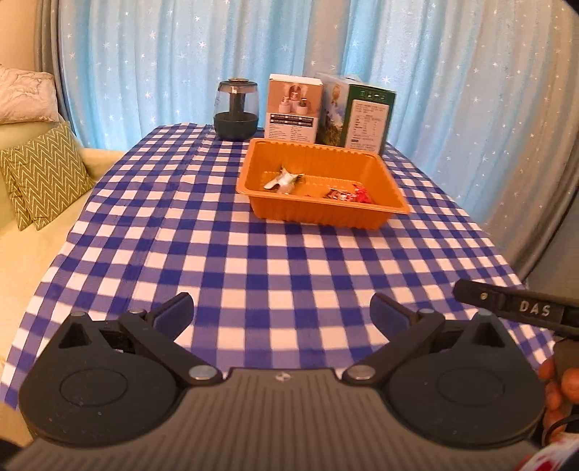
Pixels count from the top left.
Along the viewing direction, how far away is the blue-and-white checked cloth at x=253, y=261 (cm)? Digits only. 36.7
How much more distant from the viewpoint is the point at x=301, y=194 than the point at x=344, y=208 (cm)? Digits only. 10.7
How far is the point at x=421, y=121 from where the picture was taken (cm)? Digits only. 86.7
need distance the point at x=364, y=11 to the blue-and-white checked cloth at x=253, y=261
[cm] Digits only. 90.3
Can you tell if the point at x=396, y=193 is closer to the camera than the point at x=364, y=11? yes
depth from camera for the point at x=287, y=186
[cm] Digits only. 47.9
